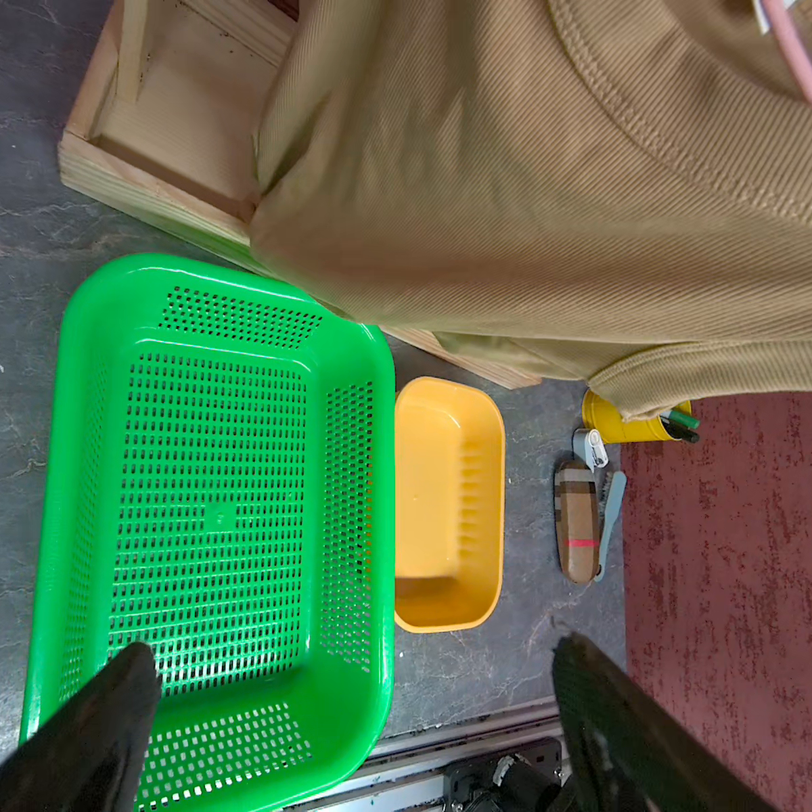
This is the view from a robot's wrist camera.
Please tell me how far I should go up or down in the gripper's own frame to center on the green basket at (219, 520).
Down 19.4 cm.
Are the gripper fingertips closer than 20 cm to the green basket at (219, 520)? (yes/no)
No.
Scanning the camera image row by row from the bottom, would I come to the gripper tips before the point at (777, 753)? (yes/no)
No.
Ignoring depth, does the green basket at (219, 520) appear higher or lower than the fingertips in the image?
Higher.
